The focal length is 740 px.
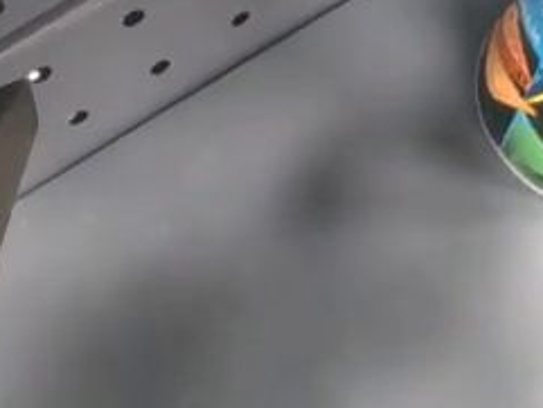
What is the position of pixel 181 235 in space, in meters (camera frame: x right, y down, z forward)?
(-0.022, 0.007, 0.186)

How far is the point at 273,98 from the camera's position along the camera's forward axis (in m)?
0.197

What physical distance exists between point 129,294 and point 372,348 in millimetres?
59

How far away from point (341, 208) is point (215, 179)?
3.3 centimetres

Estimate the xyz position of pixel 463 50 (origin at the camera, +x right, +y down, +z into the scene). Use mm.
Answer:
(51, -41, 199)

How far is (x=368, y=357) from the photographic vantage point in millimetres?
173

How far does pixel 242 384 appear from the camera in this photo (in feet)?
0.569

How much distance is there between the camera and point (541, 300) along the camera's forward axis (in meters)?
0.173

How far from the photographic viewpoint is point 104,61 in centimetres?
17.6

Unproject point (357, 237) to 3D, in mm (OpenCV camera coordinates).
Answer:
(21, 8, 182)

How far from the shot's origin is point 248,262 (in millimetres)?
183

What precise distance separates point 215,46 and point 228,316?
2.75 inches

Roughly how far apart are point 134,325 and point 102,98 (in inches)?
2.24

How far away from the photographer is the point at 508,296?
0.174 m

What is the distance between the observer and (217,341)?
6.97 inches

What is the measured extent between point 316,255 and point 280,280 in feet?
0.035

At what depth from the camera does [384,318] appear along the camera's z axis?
0.576ft

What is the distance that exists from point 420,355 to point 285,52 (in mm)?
86
